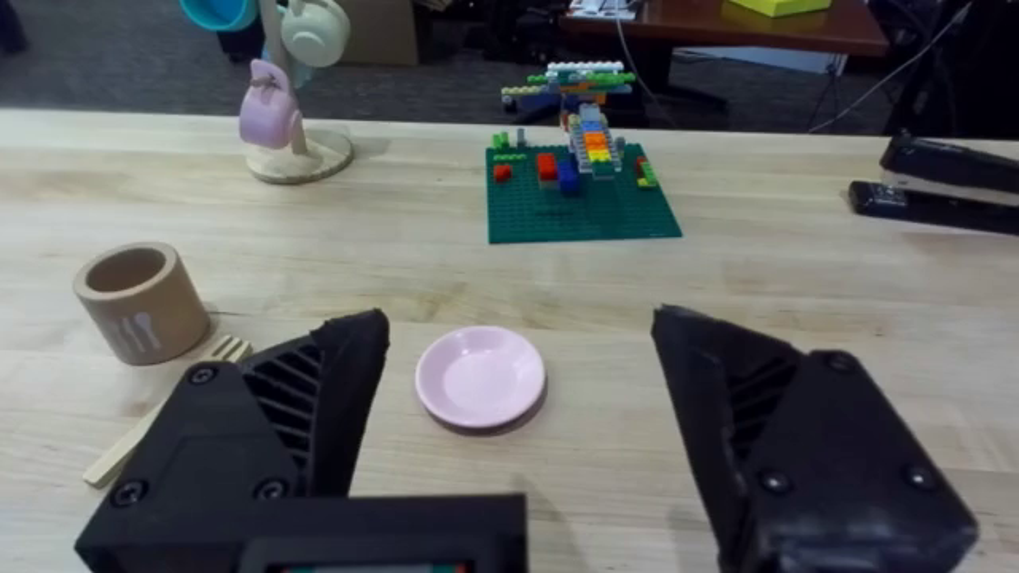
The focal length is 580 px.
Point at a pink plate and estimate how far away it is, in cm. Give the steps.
Position in the image: (480, 379)
Edges: (416, 377), (545, 377)
Size in the image = 545 - 416 = 129 px
Real size ≈ 7.9 cm
Depth = focal length · real size / size in the image = 580 · 7.9 / 129 = 35.5 cm
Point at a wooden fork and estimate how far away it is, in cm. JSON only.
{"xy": [231, 349], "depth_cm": 38.3}
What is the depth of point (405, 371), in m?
0.372
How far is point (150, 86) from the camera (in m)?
2.786
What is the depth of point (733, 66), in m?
2.713
